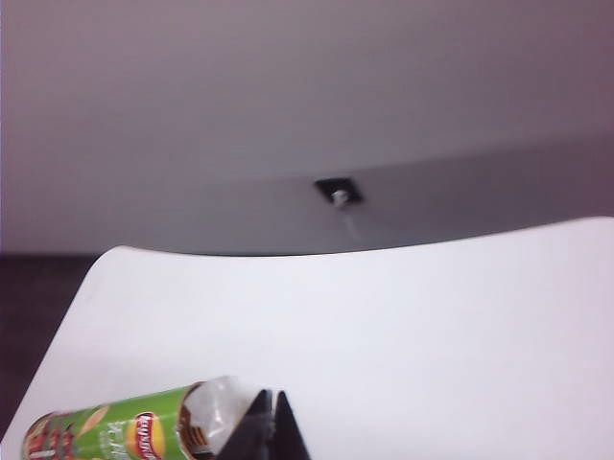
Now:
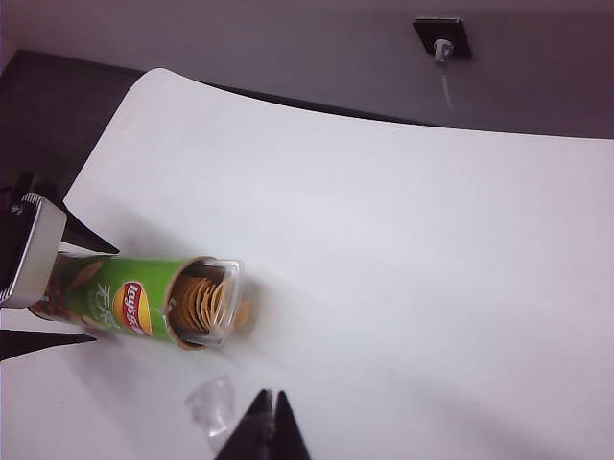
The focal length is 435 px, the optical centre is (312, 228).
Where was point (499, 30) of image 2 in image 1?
[377, 179]
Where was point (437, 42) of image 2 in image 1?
[335, 193]
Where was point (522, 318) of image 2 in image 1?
[442, 361]
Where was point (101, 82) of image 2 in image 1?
[15, 273]
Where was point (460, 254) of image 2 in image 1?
[392, 330]
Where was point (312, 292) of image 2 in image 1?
[292, 389]
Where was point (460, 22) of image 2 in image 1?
[349, 178]
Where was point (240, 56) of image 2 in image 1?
[167, 226]
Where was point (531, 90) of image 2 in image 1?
[412, 217]
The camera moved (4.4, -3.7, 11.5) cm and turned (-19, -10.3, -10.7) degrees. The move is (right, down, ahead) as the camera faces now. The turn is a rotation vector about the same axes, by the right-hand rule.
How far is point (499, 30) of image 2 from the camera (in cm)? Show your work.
In image 1: (377, 179)
Lens distortion: small
With the camera's turn undone = (377, 179) rotated by (19, 10.3, 10.7) degrees = (495, 39)
Disparity in y = 39 - 30 = 9 px, too small to triangulate
Depth: about 69.2 cm
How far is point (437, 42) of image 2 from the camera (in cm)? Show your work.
In image 1: (335, 193)
Lens distortion: small
With the camera's turn undone = (335, 193) rotated by (19, 10.3, 10.7) degrees = (442, 49)
Disparity in y = 49 - 42 = 7 px, too small to triangulate
Depth: about 77.7 cm
